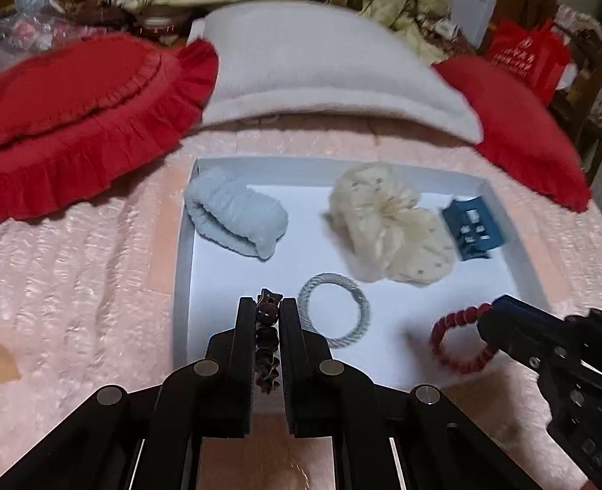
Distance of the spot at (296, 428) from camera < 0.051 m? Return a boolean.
False
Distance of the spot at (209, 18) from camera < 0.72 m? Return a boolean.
True
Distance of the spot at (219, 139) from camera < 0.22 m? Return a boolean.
False
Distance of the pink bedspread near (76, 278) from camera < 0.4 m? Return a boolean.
True
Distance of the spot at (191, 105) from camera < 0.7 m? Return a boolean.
True
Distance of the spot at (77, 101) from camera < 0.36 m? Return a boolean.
True
